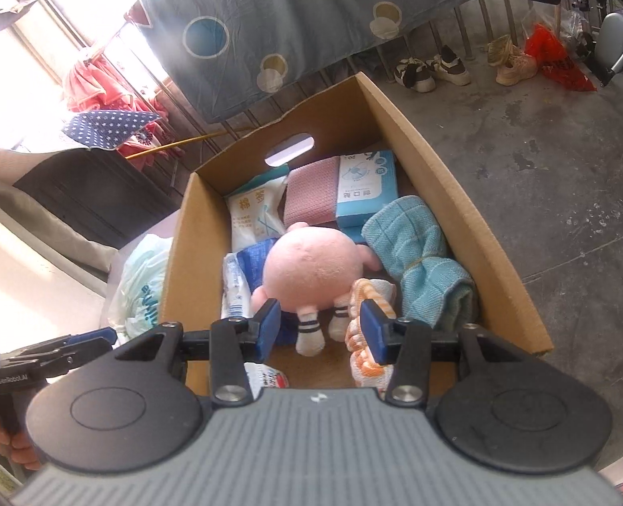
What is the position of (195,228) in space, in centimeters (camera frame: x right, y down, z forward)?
(-15.5, -3.2, 37.6)

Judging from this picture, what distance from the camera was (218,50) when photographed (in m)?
1.10

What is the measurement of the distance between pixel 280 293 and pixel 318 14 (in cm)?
126.5

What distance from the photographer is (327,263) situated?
283mm

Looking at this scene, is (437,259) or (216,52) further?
(216,52)

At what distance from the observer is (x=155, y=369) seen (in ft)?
0.21

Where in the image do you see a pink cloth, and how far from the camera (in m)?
[310, 191], 0.408 m

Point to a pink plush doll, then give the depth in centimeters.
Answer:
[310,267], 28.1 centimeters

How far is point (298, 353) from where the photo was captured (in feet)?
0.90

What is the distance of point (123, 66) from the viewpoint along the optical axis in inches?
45.11

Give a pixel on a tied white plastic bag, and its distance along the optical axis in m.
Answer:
[142,279], 0.406 m

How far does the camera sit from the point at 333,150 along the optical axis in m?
0.43

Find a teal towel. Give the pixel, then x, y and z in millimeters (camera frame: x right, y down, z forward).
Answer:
(419, 248), at (102, -4, 270)

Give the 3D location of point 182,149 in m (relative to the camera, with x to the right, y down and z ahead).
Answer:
(-0.780, -0.610, 1.596)

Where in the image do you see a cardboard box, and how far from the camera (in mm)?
(429,171), 225 mm

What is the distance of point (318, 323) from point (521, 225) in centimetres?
70.7

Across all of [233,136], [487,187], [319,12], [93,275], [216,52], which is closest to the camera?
[93,275]

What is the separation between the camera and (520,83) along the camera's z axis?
0.89m

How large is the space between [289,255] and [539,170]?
0.88 meters

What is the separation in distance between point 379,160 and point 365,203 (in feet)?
0.26

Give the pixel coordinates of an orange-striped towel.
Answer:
(355, 332)

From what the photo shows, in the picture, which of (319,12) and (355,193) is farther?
(319,12)

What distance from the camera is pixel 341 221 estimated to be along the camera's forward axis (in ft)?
1.13
